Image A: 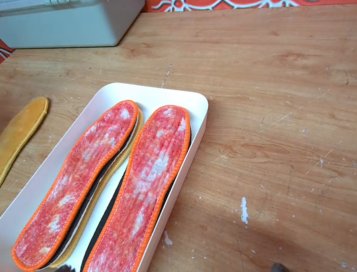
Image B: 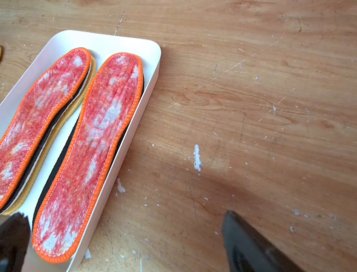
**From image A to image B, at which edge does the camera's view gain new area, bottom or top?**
Bottom.

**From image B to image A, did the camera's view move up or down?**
Up.

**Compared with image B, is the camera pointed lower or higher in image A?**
Higher.

